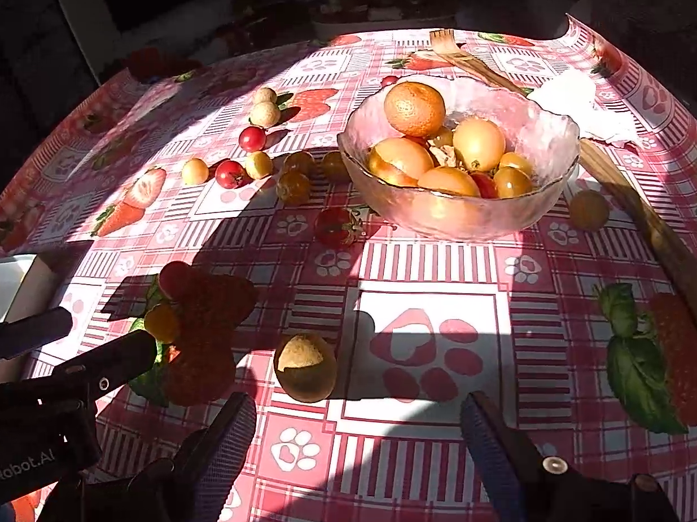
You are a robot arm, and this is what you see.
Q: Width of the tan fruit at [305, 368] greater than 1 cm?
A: Yes.
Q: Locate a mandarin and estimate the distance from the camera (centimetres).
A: [415, 107], 17.1 cm
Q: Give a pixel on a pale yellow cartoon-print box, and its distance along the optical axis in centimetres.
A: I don't see the pale yellow cartoon-print box anywhere in the frame.
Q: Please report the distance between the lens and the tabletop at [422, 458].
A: 12.4 cm.
